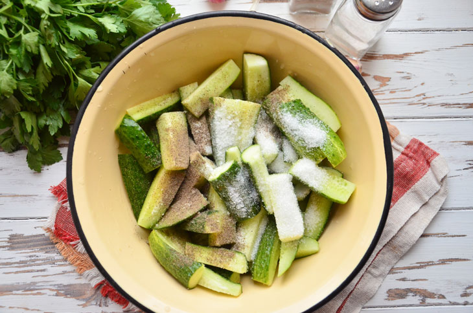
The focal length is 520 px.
Seen from the camera, the green cucumber skin at (x=267, y=255) lies at a depth of 45.0 cm.
Along the camera's viewing axis, the parsley leaf at (x=144, y=19) is 46.5 cm out.
The spot at (x=311, y=124) is at a depth of 44.9 cm.
The distance from the camera to the spot at (x=173, y=266) comes out to 44.3 cm.
From the look of it, the spot at (x=161, y=43) is 44.0 cm from the camera.
The distance between the lens and the spot at (x=100, y=1) is 47.9 cm.
